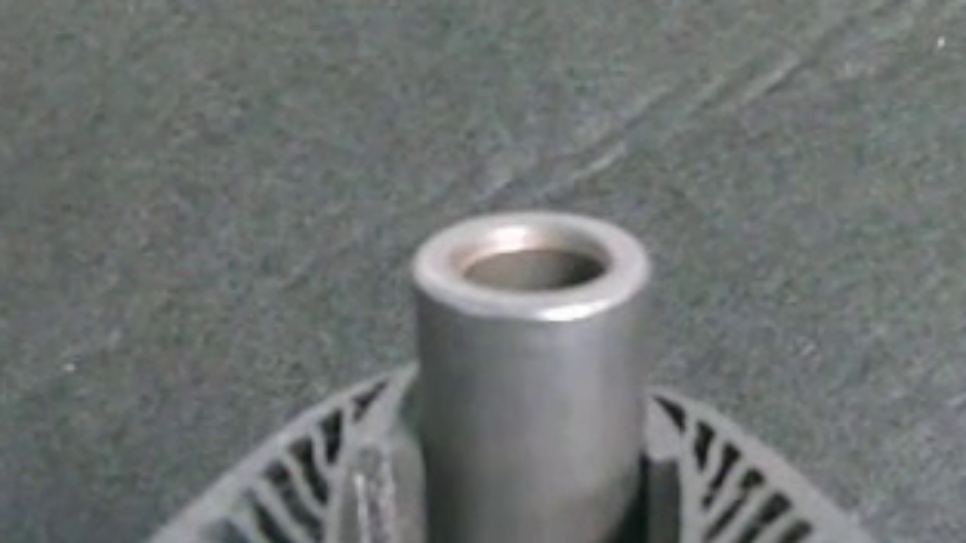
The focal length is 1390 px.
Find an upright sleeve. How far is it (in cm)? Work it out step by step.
Pixel: (532, 532)
Opposite edges: (421, 448), (643, 448)
Span in pixels = 643 - 421 = 222 px
Physical span: about 1.9 cm
Depth = focal length * physical span / span in pixels = 1390 * 1.9 / 222 = 11.9 cm
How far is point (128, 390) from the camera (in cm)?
25.2
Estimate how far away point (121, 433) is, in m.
0.248
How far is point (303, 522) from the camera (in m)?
0.110
